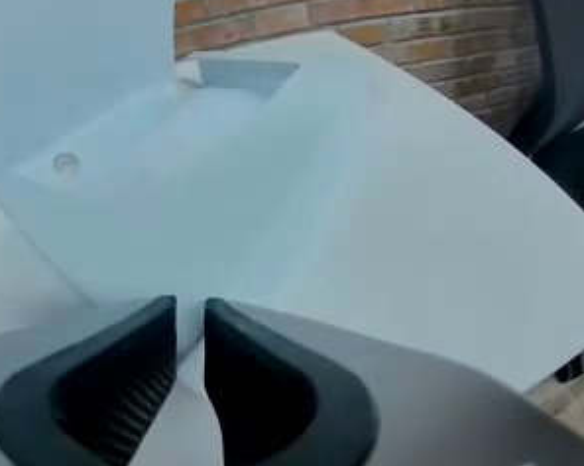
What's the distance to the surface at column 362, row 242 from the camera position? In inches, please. 7.9 in.
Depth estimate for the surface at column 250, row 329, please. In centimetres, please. 9.1 cm.
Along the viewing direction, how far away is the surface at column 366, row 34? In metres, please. 0.554 m.
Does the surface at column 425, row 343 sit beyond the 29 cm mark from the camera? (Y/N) N.
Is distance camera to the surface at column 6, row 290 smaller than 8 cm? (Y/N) N.
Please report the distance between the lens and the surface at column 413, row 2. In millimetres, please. 528 mm.
